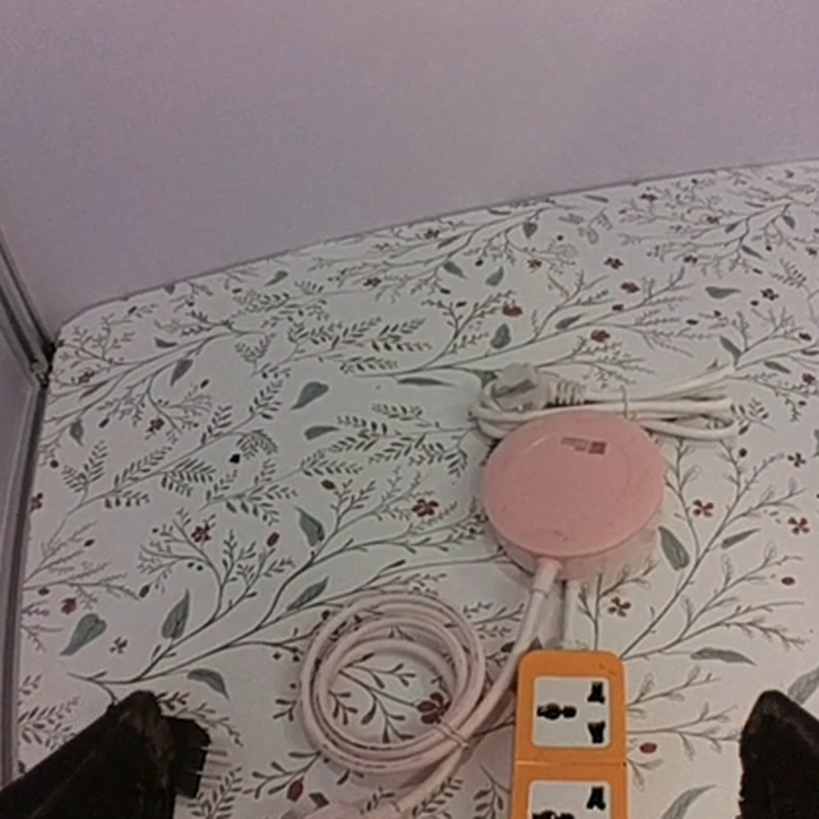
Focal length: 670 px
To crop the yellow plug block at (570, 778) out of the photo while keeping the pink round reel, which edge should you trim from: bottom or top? Bottom.
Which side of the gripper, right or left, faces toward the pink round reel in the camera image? Right.
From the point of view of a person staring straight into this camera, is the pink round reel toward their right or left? Left.
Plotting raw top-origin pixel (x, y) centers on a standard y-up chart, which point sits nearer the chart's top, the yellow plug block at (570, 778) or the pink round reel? The yellow plug block.
